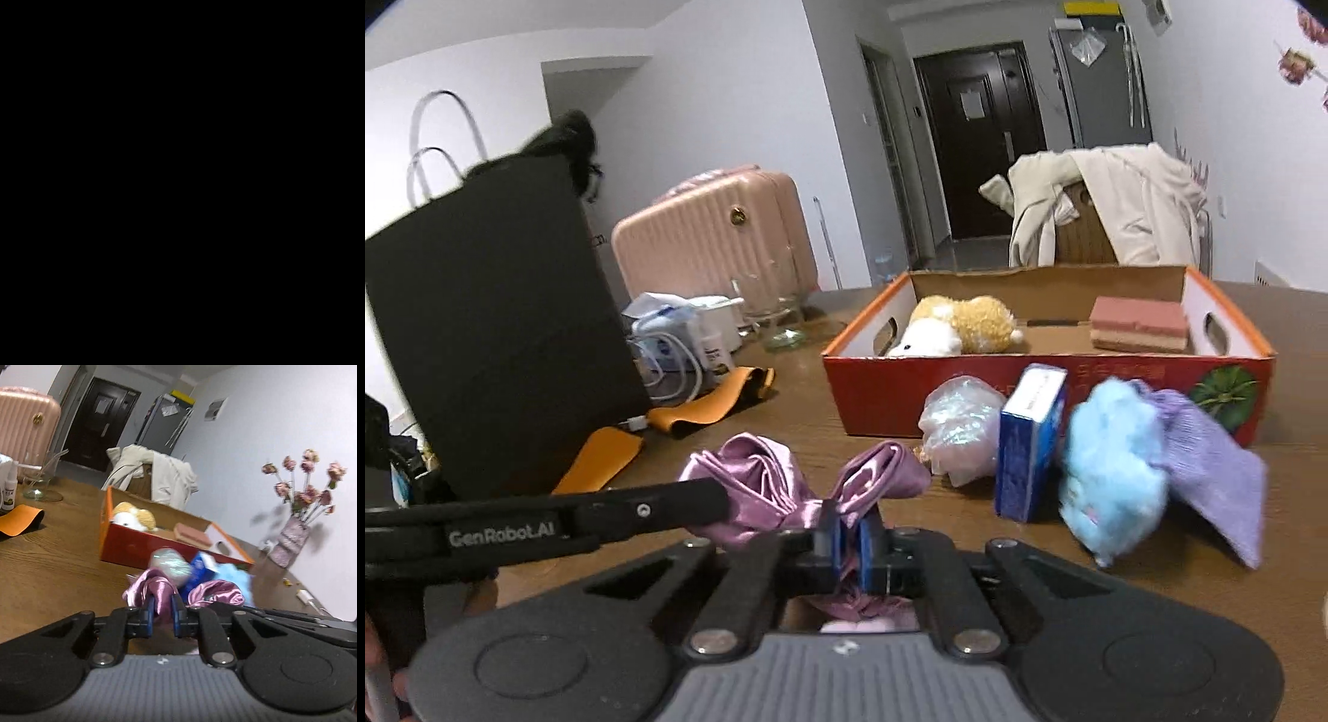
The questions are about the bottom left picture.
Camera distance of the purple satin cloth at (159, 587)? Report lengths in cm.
About 16.0 cm.

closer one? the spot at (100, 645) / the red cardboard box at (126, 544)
The spot at (100, 645).

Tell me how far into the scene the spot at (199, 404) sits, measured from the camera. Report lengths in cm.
About 253.5 cm.

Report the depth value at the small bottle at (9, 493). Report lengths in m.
About 0.280 m.

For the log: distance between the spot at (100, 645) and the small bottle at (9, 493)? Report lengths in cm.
About 38.2 cm.

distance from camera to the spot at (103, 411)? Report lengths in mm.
About 3632 mm.

